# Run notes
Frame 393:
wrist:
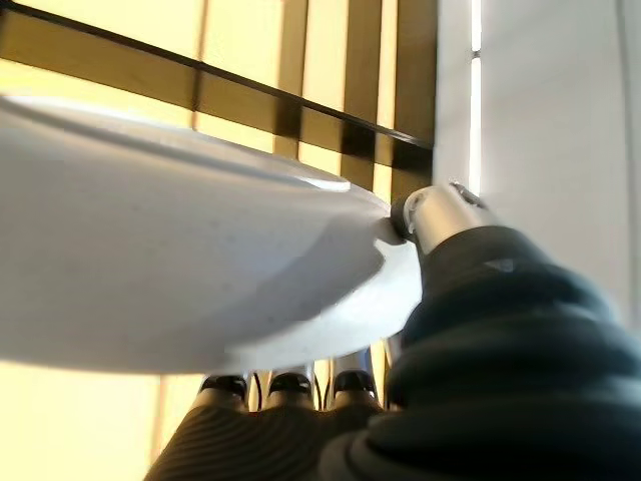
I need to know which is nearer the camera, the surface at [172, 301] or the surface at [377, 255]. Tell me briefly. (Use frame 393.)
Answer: Going with the surface at [172, 301].
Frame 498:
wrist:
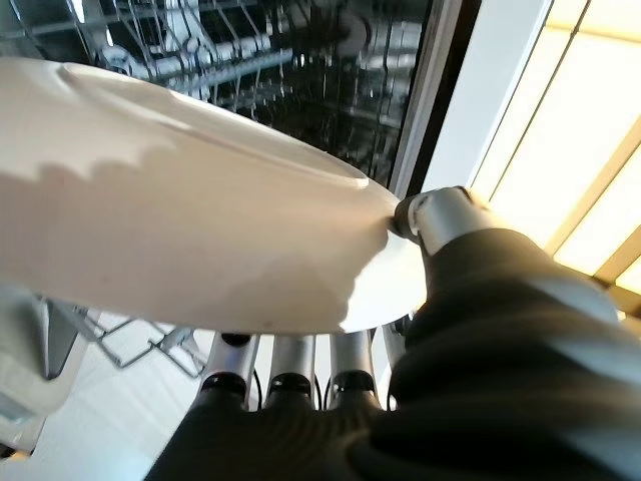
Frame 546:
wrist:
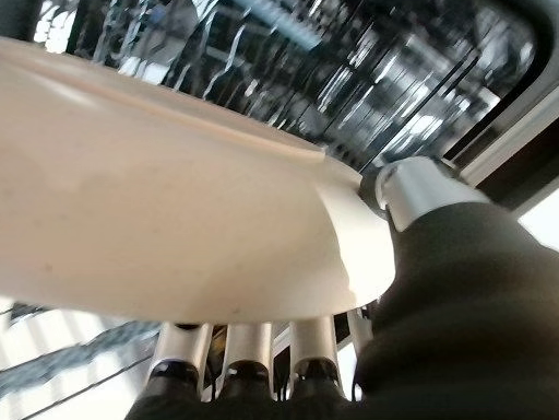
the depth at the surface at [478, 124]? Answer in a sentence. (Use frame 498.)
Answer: It's 287 mm away.
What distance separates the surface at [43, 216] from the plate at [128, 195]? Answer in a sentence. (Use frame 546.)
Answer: It comes to 18 mm.
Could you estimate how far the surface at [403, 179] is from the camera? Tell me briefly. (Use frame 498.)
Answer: Roughly 359 mm from the viewpoint.
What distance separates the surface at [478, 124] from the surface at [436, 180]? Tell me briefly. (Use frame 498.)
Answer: About 66 mm.
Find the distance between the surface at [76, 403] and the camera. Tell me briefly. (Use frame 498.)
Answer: Roughly 934 mm from the viewpoint.
